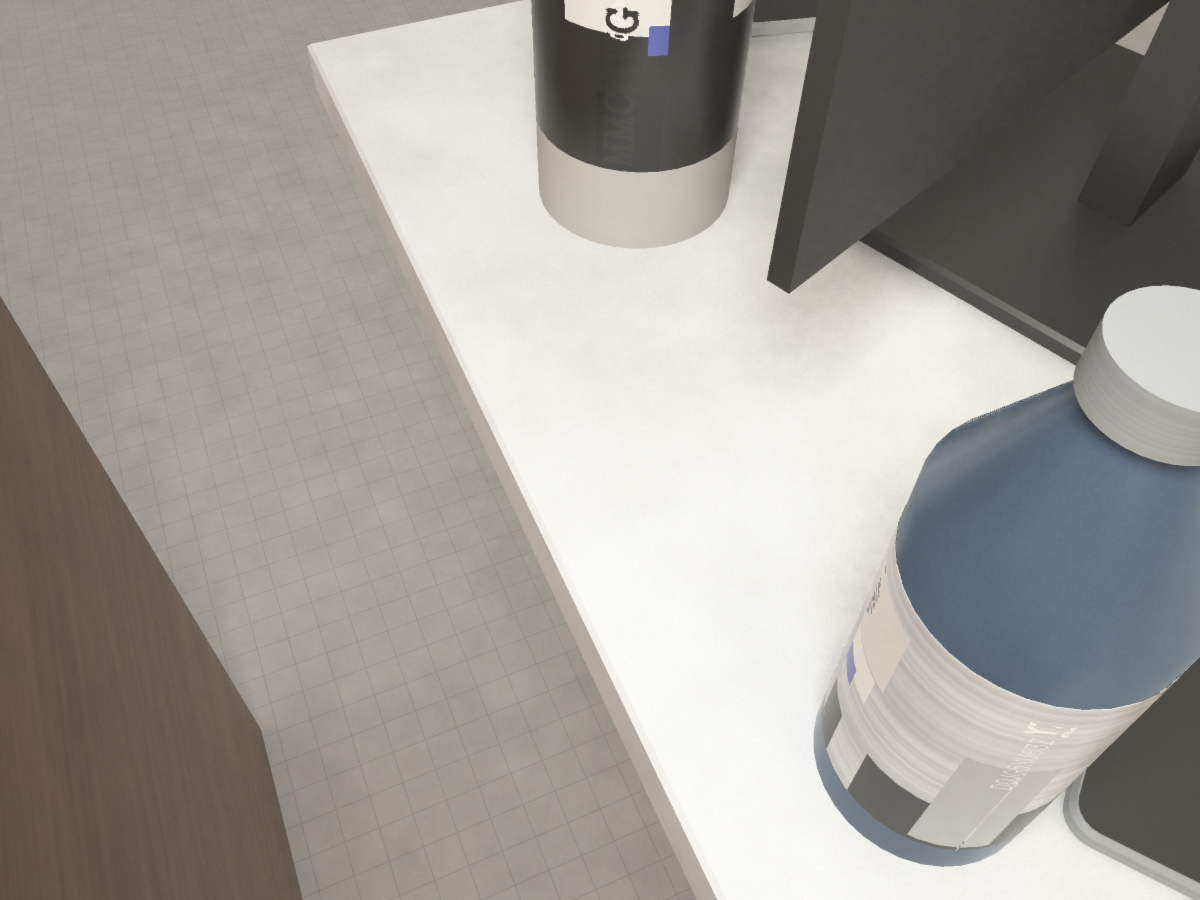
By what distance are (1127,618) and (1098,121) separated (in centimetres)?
38.9

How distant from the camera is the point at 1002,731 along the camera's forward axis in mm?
219

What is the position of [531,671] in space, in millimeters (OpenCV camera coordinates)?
(-75, 243, 1122)

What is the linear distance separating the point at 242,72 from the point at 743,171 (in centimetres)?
162.9

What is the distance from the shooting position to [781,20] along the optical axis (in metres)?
0.553

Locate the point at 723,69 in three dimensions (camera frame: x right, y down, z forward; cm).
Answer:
(4.8, -14.6, 39.4)

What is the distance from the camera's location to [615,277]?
0.436 m

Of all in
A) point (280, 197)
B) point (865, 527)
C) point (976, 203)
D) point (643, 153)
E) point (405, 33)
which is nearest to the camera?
point (865, 527)

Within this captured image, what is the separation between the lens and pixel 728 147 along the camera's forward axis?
0.433m

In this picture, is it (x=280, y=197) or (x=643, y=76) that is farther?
(x=280, y=197)

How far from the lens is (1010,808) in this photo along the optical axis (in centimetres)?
25.0

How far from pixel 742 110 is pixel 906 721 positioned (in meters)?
0.360

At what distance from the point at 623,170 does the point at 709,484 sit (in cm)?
13.8

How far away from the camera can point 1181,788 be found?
293 mm

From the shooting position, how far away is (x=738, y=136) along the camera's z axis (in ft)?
1.641

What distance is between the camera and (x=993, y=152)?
478 millimetres

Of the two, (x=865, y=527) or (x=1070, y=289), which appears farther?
(x=1070, y=289)

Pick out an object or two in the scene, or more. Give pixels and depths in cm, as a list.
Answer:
- bottle (1027, 598): 19.2 cm
